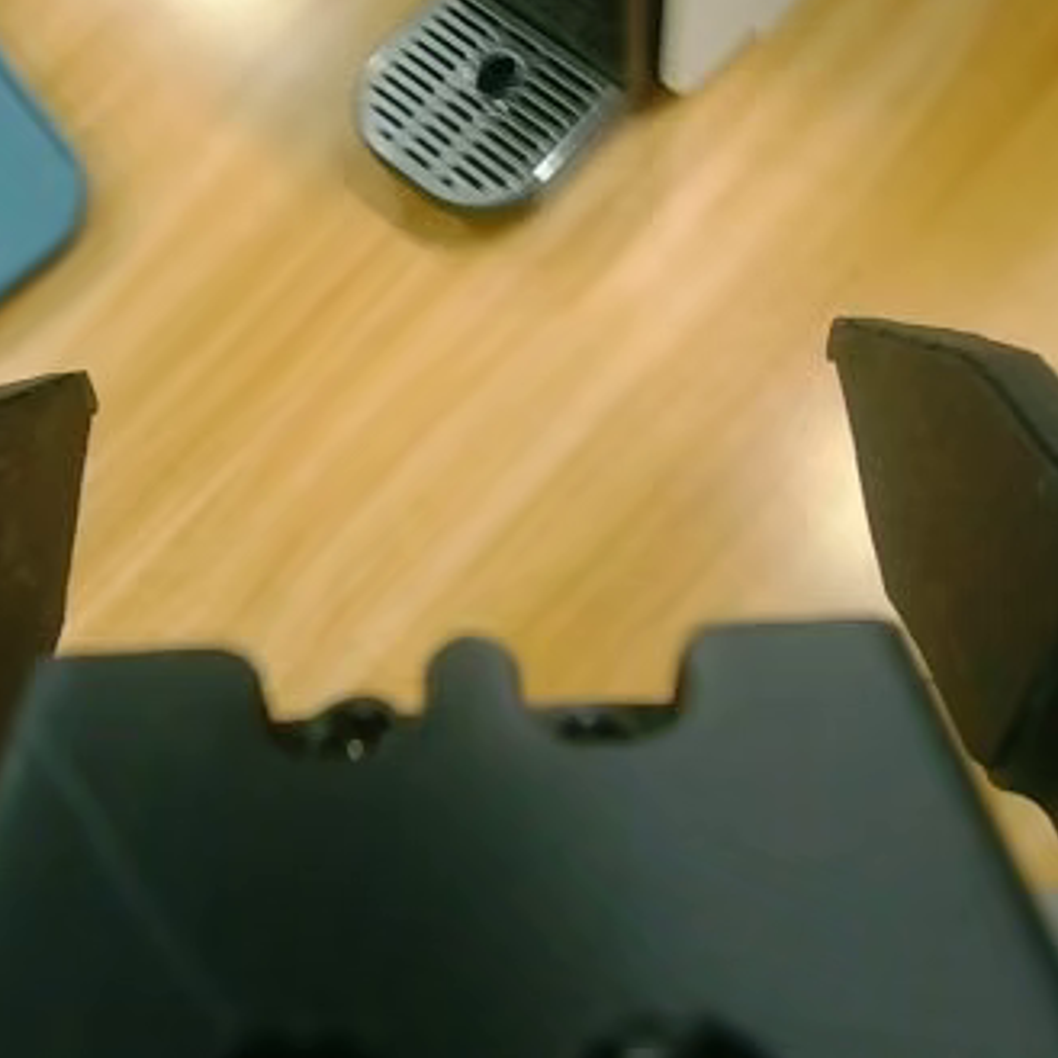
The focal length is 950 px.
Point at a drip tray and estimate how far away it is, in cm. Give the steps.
Pixel: (480, 107)
Edge pixels: (419, 185), (532, 33)
Apparent size = sqrt((532 - 419)^2 + (185 - 33)^2) = 189 px
Real size ≈ 7.2 cm
Distance from the camera = focal length * real size / apparent size = 950 * 7.2 / 189 = 36.2 cm
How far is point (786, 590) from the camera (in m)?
0.315
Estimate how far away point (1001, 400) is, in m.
0.089
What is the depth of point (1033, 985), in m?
0.042
